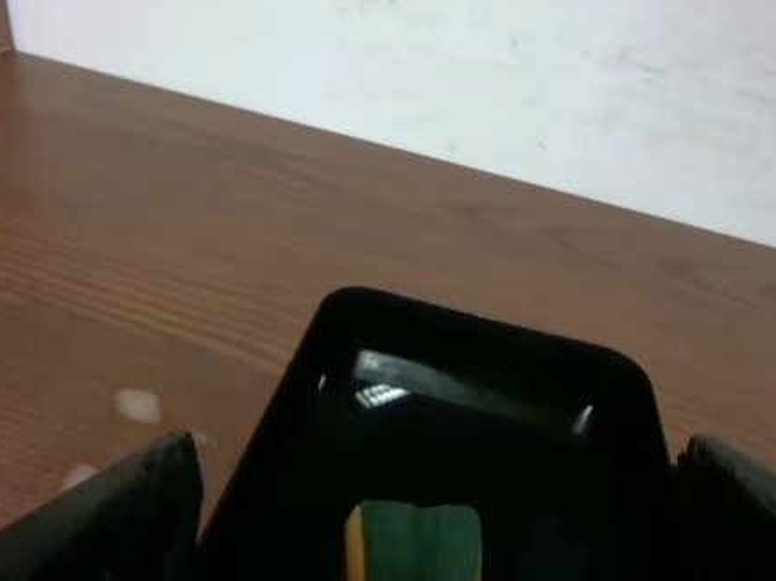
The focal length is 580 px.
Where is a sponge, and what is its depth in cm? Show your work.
Pixel: (416, 542)
Edges: (361, 540), (479, 540)
Apparent span = 479 - 361 = 118 px
Physical span: about 4.9 cm
Depth = focal length * physical span / apparent span = 580 * 4.9 / 118 = 24.1 cm
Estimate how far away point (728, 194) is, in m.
0.604
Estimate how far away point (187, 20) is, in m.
0.582
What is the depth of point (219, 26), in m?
0.581
